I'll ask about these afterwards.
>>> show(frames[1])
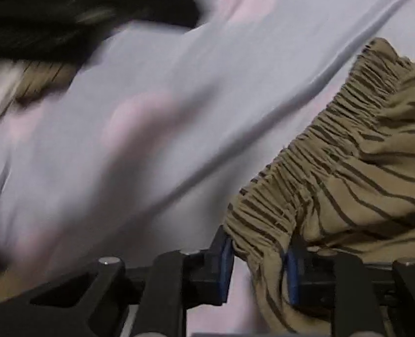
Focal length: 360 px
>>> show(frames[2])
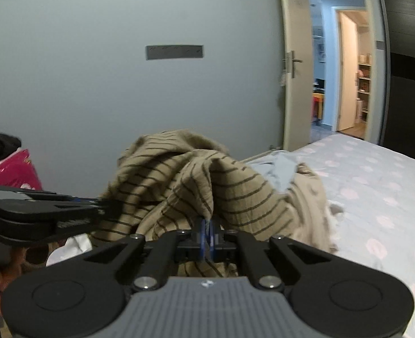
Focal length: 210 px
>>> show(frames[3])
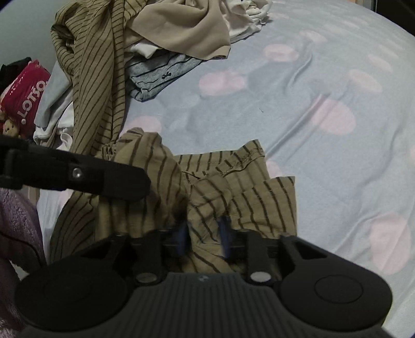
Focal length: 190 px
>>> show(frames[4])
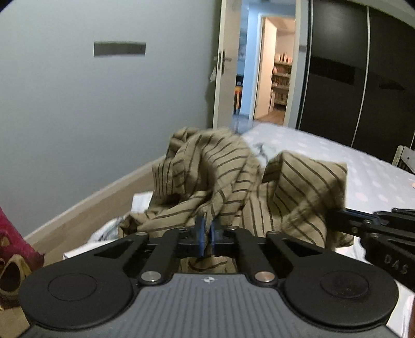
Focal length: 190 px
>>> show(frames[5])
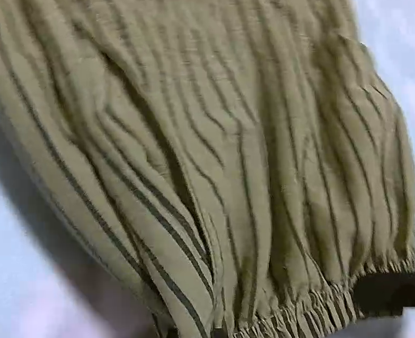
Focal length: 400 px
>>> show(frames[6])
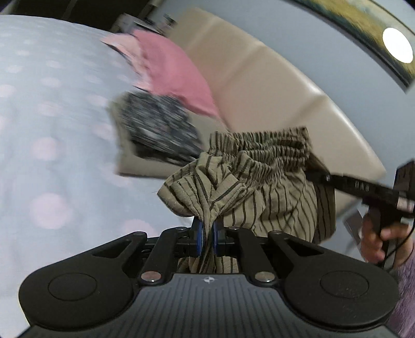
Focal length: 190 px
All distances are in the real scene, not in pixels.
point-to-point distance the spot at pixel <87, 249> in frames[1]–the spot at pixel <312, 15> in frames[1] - 25.6 cm
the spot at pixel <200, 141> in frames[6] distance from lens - 56.7 cm
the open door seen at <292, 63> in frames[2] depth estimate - 160.6 cm
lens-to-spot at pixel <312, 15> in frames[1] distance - 27.0 cm
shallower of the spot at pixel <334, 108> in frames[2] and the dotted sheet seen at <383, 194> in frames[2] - The dotted sheet seen at <383, 194> in frames[2]
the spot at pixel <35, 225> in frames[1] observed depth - 30.4 cm
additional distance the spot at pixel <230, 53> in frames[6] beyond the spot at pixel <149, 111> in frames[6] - 50.9 cm
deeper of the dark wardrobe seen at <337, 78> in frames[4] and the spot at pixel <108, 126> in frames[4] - The dark wardrobe seen at <337, 78> in frames[4]
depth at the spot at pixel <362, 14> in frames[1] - 25.0 cm
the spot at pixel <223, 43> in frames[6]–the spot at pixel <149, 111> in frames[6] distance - 85.8 cm
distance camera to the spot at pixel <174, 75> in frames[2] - 125.2 cm
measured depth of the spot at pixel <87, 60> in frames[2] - 91.9 cm
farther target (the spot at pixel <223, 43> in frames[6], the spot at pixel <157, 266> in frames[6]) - The spot at pixel <223, 43> in frames[6]
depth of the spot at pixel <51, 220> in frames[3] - 23.1 cm
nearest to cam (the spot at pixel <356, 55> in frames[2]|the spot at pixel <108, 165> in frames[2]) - The spot at pixel <108, 165> in frames[2]
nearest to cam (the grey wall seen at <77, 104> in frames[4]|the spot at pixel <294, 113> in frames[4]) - The grey wall seen at <77, 104> in frames[4]
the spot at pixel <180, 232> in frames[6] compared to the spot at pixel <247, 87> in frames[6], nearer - The spot at pixel <180, 232> in frames[6]
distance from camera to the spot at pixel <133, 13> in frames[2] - 94.9 cm
